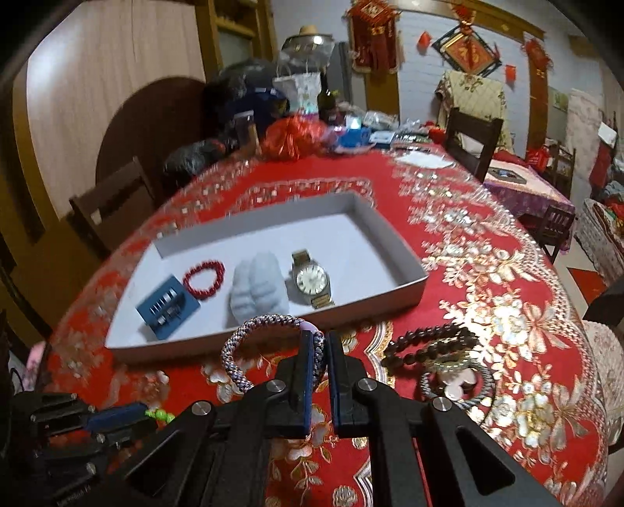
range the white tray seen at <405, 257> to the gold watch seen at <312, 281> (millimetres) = 102
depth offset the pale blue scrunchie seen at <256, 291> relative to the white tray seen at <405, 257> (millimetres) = -34
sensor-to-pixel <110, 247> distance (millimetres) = 656
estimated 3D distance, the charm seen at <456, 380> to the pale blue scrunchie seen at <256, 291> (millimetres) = 184
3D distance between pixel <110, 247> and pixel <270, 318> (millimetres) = 908
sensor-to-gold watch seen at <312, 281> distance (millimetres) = 240
